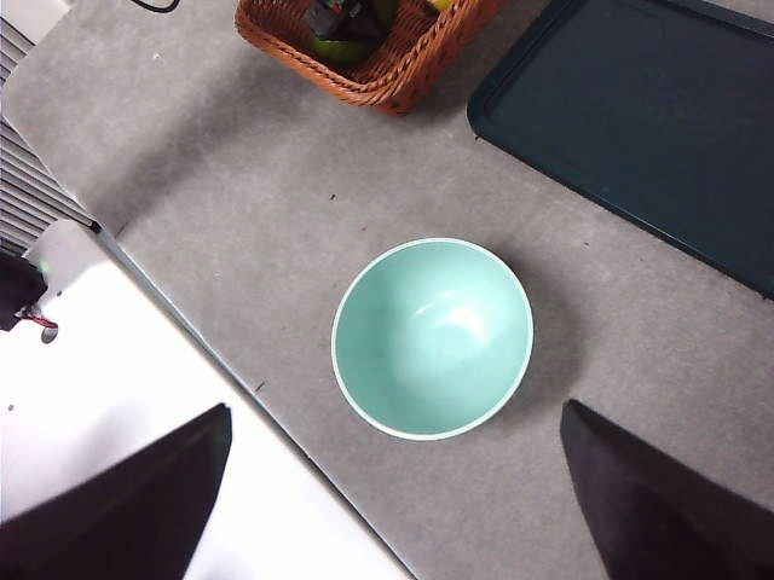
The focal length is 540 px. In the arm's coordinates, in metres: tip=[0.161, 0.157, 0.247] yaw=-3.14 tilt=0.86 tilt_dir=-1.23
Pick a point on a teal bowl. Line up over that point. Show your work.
Teal bowl: pixel (433, 337)
Going straight down, the gripper lands at: (535, 494)
Gap right in the picture ≈ -0.055 m
Gap up in the picture ≈ 0.098 m
Picture right, in the arm's axes = (cos(yaw), sin(yaw)) = (cos(-3.14), sin(-3.14)) = (-1.000, -0.002)
Picture up, in the arm's axes = (-sin(yaw), cos(yaw)) = (0.002, -1.000)
Move = gap right * picture right + gap up * picture up = -0.055 * (-1.000, -0.002) + 0.098 * (0.002, -1.000) = (0.055, -0.098) m
Goal = tip + move = (0.161, 0.157) + (0.055, -0.098) = (0.216, 0.059) m
Length of the move = sqrt(0.055^2 + (-0.098)^2) = 0.112 m
Lined up to begin with (within 0.02 m)? 0.112 >= 0.02, so no
